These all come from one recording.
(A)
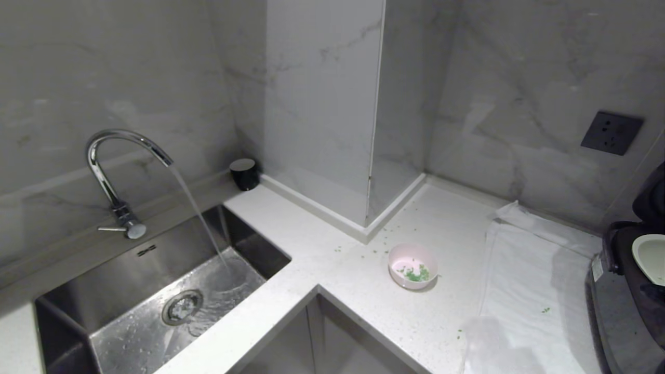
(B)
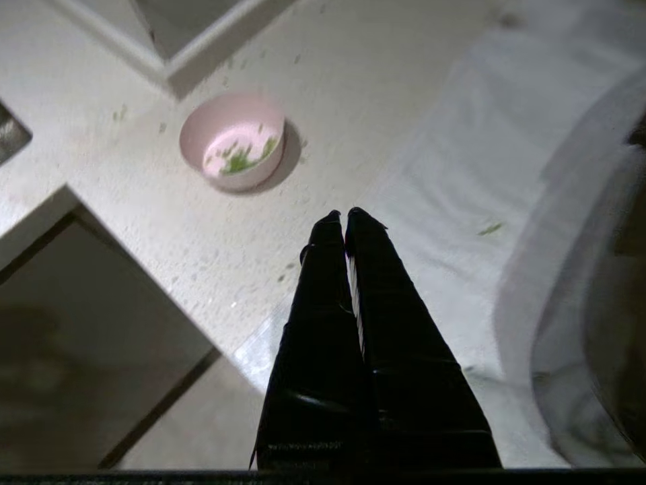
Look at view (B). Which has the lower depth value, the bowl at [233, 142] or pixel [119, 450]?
The bowl at [233, 142].

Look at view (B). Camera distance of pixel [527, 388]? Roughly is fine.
Around 36 cm.

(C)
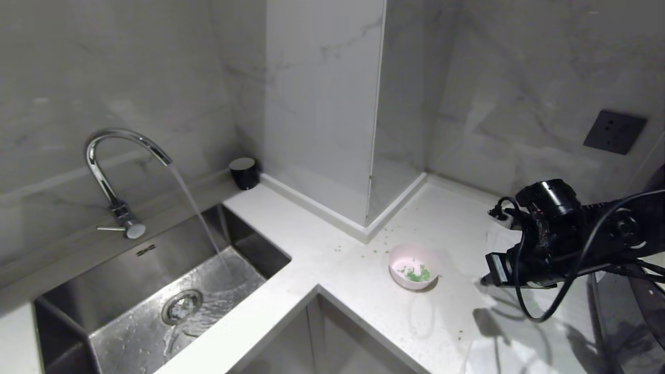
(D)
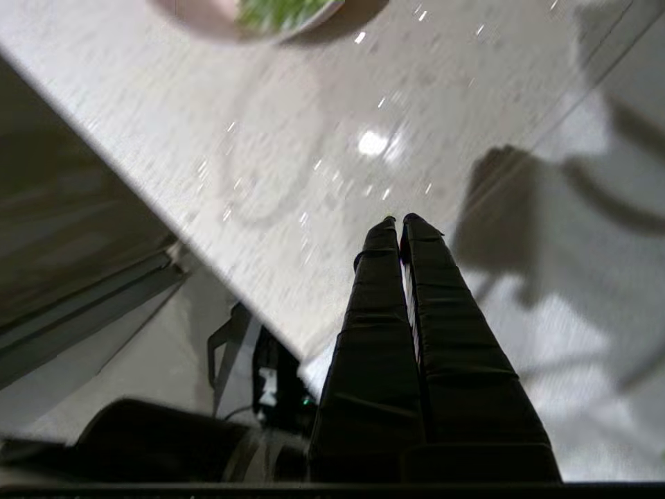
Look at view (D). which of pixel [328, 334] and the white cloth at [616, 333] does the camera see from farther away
Pixel [328, 334].

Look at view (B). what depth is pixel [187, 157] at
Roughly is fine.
Around 48 cm.

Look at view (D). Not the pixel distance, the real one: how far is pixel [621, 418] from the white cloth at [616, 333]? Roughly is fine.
Around 5 cm.

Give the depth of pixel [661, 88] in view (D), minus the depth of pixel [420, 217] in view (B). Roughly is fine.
-26 cm.

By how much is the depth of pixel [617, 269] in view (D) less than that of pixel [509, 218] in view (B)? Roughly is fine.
22 cm.

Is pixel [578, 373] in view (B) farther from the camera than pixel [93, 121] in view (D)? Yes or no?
No.

